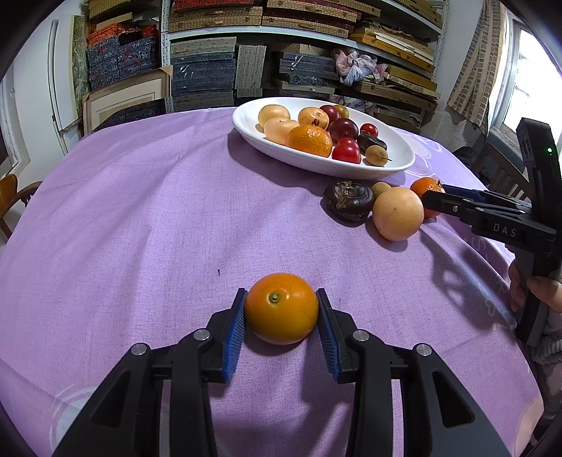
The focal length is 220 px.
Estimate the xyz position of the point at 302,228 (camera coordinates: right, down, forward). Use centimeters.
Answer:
(1.6, -0.9, 17.4)

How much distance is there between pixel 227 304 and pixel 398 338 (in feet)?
0.38

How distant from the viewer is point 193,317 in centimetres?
11.6

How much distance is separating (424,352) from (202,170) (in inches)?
9.23

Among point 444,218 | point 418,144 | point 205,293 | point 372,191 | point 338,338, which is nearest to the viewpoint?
point 338,338

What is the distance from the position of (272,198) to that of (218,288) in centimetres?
9.7

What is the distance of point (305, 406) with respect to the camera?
9.0 cm

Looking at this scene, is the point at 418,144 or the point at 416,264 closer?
the point at 416,264

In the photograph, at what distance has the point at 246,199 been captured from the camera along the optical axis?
19.0 centimetres

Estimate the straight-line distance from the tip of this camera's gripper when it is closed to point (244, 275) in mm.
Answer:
29

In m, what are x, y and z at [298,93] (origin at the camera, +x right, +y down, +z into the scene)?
(0.101, -0.922, 1.147)

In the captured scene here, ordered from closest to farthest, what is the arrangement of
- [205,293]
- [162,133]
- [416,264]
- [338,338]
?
[338,338]
[205,293]
[416,264]
[162,133]

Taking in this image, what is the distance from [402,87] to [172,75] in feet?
4.87

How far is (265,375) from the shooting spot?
0.328 ft

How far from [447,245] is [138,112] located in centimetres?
163.7

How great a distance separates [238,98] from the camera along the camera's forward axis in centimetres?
114.3

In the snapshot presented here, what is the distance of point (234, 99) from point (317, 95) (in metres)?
0.54

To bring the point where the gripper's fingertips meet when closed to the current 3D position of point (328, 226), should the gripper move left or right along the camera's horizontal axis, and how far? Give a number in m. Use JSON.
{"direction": "right", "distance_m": 0.039}

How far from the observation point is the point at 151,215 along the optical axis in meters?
0.16

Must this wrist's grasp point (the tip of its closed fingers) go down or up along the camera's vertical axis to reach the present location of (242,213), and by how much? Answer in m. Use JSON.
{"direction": "up", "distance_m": 0.056}

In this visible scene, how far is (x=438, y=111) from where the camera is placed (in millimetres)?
1157

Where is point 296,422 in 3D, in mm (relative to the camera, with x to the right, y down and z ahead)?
(8, 97, 83)

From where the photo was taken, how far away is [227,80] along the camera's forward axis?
3.370 feet

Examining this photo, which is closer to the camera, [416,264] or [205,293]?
[205,293]

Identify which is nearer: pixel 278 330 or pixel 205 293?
pixel 278 330

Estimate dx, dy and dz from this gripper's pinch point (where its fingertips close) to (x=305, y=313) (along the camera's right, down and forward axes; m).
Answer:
(0.011, -0.001, -0.036)

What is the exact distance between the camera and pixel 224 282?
13.5 cm
